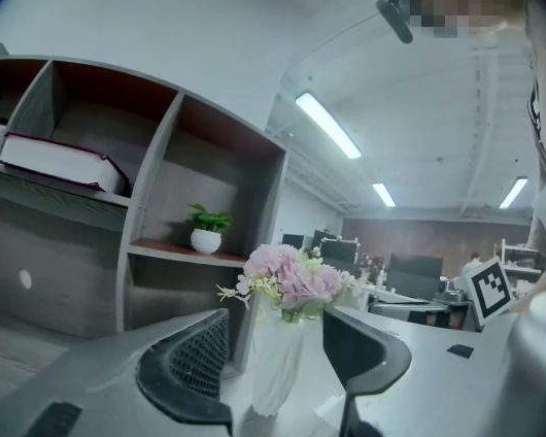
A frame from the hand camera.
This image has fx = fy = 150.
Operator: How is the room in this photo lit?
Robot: It is lit by bright, long white light fixtures on the ceiling.
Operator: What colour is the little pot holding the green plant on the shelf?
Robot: White
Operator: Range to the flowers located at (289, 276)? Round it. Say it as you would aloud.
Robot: eighteen centimetres
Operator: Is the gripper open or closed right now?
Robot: The gripper is open, with a gap between its two dark fingers.
